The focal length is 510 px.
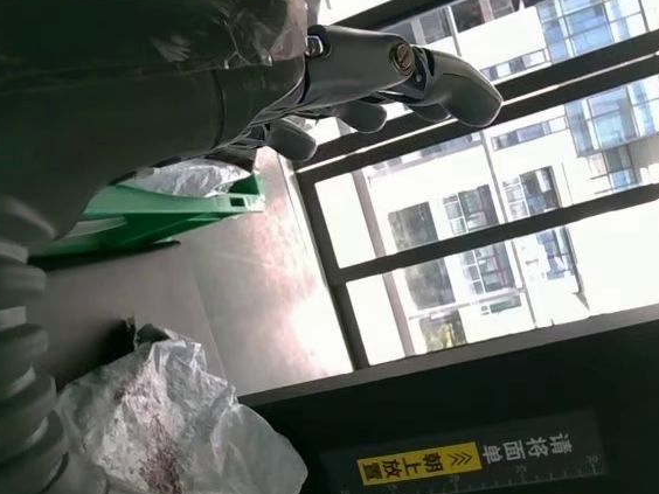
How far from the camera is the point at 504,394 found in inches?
13.27

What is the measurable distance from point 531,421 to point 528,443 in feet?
0.05

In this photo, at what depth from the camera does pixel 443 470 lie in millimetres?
354

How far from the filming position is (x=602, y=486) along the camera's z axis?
0.32 meters

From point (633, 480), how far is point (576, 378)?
77 mm

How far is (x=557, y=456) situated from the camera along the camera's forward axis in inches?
12.91

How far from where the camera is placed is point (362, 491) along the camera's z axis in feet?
1.23

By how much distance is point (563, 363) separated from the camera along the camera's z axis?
32.3 cm

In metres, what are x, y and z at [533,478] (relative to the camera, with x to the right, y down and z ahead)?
(0.142, 0.161, 0.334)

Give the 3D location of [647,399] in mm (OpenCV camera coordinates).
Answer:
(208, 100, 307)

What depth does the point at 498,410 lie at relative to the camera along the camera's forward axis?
1.113 feet

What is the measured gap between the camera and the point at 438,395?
35.2 centimetres

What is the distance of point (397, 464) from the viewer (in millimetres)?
365

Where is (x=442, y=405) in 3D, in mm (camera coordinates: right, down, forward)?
(81, 114, 352)
